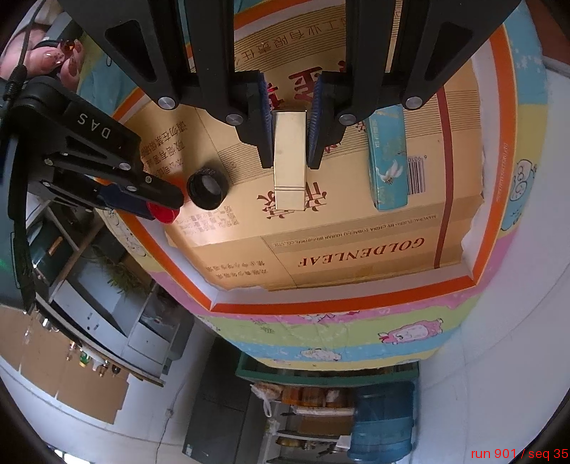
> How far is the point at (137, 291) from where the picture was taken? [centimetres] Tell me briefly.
Close to 110.0 cm.
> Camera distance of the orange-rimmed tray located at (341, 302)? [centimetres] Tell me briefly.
Its depth is about 19.9 cm.
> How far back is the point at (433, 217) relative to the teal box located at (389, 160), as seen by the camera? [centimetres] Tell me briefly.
The point at (433, 217) is farther by 3.2 cm.
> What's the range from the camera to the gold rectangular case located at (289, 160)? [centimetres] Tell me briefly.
It's about 11.6 cm away.
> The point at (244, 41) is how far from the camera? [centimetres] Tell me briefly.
It's about 9.3 cm away.
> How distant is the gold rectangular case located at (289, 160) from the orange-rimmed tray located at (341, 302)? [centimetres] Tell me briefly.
Approximately 14.9 cm.
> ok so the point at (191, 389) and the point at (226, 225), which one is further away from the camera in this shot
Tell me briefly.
The point at (191, 389) is further away.
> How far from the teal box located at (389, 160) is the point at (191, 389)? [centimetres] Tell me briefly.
Just about 252.5 cm.
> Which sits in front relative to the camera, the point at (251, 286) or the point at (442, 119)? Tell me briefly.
That would be the point at (442, 119).
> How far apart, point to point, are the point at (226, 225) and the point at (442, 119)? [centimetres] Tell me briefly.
Around 17.8 cm, point to point.
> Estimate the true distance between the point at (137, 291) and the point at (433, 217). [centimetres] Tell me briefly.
About 150.5 cm apart.
